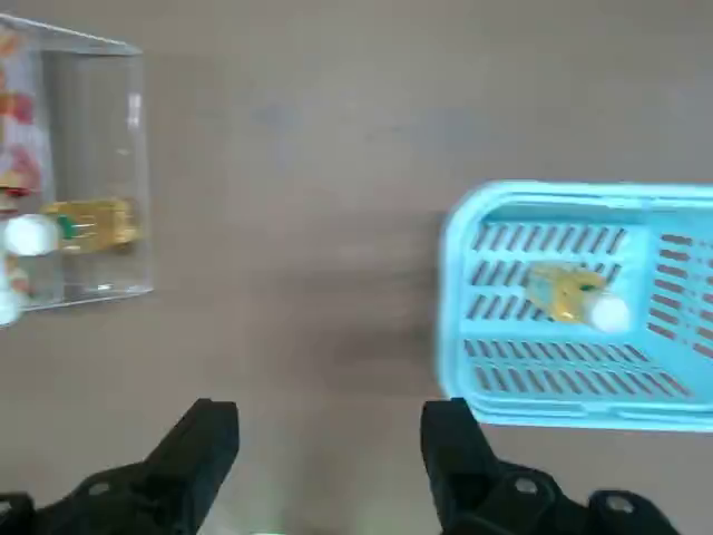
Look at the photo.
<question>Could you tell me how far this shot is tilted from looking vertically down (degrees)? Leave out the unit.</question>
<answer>11</answer>
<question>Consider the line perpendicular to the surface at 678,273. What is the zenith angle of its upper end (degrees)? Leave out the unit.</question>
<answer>85</answer>
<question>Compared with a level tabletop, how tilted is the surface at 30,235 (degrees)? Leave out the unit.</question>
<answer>5</answer>
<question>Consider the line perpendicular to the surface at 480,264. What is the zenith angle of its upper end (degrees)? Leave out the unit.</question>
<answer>2</answer>
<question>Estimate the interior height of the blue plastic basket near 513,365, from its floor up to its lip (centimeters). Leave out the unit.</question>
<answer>18.1</answer>
